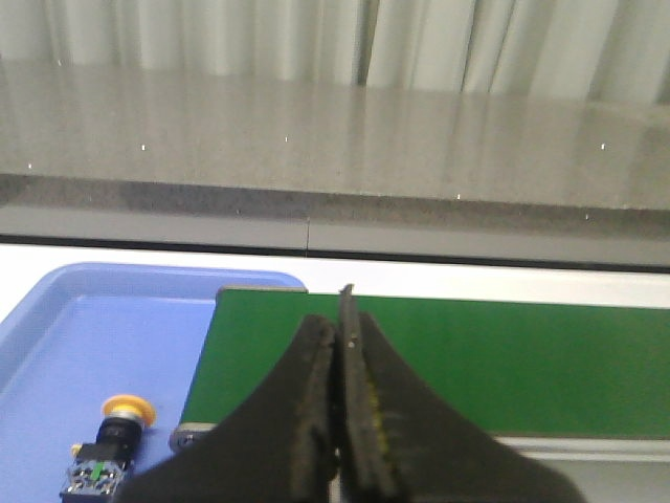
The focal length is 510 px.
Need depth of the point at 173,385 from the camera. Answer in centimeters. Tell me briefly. The point at 173,385 lies at roughly 43.2cm from the camera.
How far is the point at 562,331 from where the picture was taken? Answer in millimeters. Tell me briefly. The point at 562,331 has a depth from the camera of 432mm.
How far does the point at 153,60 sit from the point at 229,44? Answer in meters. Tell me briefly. Straight-line distance, the point at 229,44 to the point at 153,60: 0.158m.
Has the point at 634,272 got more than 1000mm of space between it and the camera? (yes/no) No.
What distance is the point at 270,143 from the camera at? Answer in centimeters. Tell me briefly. In camera coordinates, the point at 270,143 has a depth of 71.4cm.
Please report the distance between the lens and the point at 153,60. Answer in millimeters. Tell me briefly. The estimated depth of the point at 153,60 from the camera is 1037mm.
